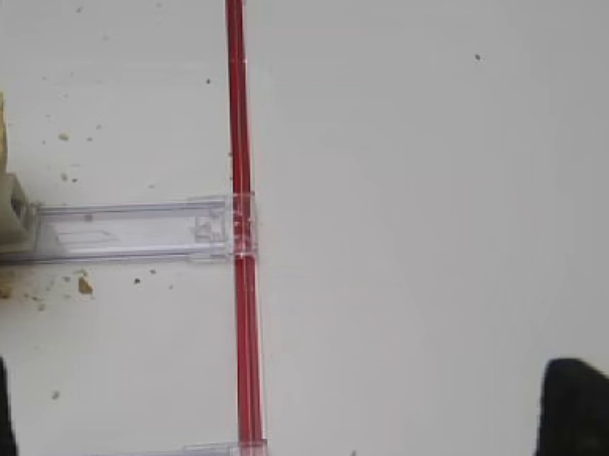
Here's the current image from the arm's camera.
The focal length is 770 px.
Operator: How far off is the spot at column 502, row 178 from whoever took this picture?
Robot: The estimated depth of the spot at column 502, row 178 from the camera is 433 millimetres.
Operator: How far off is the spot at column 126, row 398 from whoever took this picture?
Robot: The estimated depth of the spot at column 126, row 398 from the camera is 350 millimetres.
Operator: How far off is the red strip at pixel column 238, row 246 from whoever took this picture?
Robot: The estimated depth of the red strip at pixel column 238, row 246 from the camera is 398 millimetres.
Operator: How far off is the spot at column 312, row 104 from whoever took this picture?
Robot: The estimated depth of the spot at column 312, row 104 from the camera is 459 millimetres.
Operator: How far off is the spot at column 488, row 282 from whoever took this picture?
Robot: The estimated depth of the spot at column 488, row 282 from the camera is 394 millimetres.
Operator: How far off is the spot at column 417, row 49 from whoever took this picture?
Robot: The estimated depth of the spot at column 417, row 49 from the camera is 491 millimetres.
